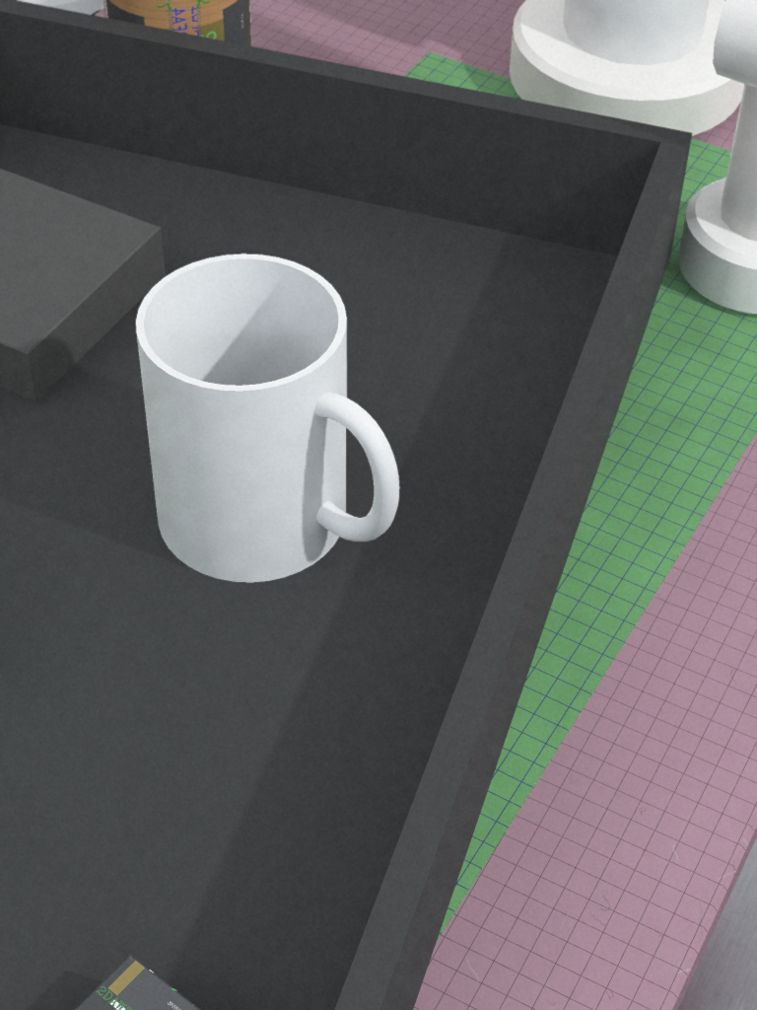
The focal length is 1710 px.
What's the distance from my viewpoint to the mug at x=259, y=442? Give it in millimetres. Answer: 661
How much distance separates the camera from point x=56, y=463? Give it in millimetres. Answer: 766
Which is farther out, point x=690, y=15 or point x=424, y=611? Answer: point x=690, y=15
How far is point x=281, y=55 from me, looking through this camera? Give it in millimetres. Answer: 867
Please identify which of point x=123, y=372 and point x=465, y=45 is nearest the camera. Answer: point x=123, y=372
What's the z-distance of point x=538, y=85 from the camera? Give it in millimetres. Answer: 949
